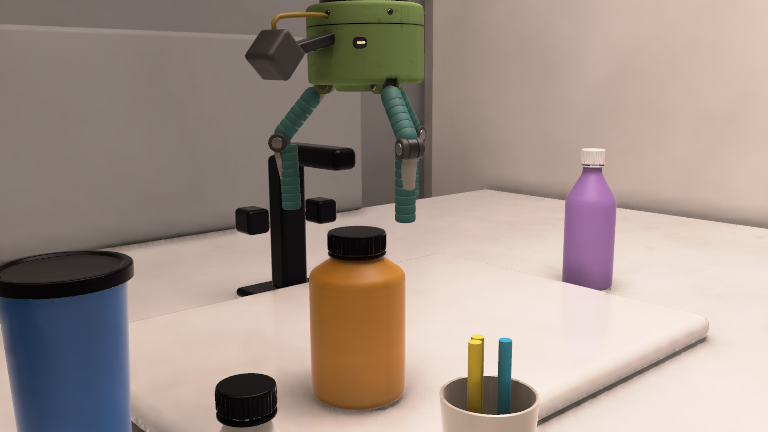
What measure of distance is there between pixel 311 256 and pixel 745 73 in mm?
867

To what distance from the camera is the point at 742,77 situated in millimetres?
1335

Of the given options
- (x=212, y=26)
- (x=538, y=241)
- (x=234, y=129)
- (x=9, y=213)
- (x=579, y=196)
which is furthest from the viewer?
(x=212, y=26)

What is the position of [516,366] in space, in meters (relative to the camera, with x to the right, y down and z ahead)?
(0.114, 0.129, 0.622)

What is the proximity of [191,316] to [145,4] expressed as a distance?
3.073ft

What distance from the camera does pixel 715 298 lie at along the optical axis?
0.897 meters

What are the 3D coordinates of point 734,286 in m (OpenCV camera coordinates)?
(0.459, 0.092, 0.949)

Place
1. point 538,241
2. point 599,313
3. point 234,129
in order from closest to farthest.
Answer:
point 599,313 < point 538,241 < point 234,129

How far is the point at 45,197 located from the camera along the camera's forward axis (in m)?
1.101

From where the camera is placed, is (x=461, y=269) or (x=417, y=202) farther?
(x=417, y=202)

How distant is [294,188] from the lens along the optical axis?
1.745ft

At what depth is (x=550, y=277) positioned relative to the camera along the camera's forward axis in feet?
3.268

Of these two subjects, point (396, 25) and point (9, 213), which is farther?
point (9, 213)

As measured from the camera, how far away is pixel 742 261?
3.539ft

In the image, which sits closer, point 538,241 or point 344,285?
point 344,285

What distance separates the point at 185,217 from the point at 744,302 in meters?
0.876

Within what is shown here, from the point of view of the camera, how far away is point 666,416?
0.583 metres

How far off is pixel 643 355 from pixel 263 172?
851 mm

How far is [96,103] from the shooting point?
1.132 meters

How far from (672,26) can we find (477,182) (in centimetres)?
61.4

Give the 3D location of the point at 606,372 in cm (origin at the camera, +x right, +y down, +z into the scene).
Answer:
(19.3, 13.6, 62.8)

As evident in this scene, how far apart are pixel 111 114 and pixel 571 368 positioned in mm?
848

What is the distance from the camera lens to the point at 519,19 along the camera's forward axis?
1695 mm
